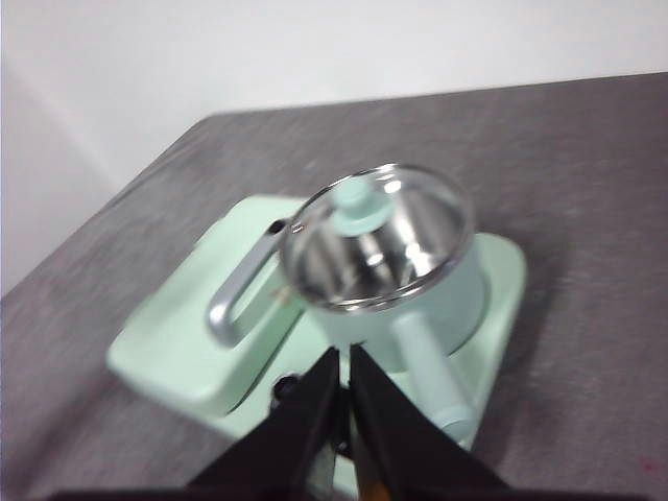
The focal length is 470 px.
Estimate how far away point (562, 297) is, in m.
0.433
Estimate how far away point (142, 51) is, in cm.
105.8
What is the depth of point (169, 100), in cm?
114.5
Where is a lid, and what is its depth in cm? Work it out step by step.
Pixel: (402, 235)
Opposite edges: (288, 280), (466, 194)
Apparent size = √((466 − 288)² + (280 − 194)²) = 198 px
True size ≈ 15.2 cm
Distance from the camera = focal length × true size ÷ apparent size = 470 × 15.2 ÷ 198 = 36.1 cm
